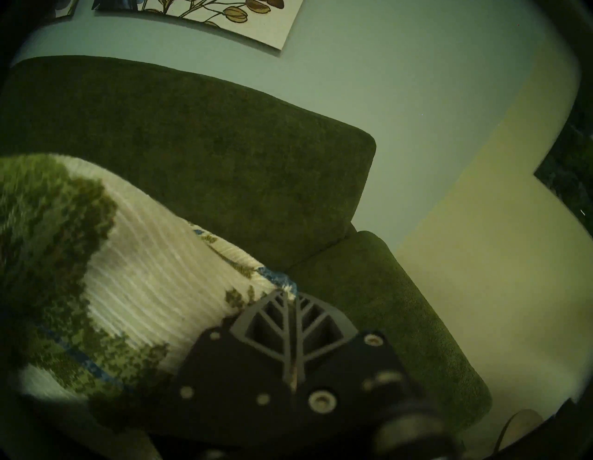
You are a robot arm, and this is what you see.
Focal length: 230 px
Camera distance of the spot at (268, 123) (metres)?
0.471 m

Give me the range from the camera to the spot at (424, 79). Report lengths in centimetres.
79.6 cm

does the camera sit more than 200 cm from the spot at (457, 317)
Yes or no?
no

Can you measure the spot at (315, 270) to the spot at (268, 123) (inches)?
14.0 in

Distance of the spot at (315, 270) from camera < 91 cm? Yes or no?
yes

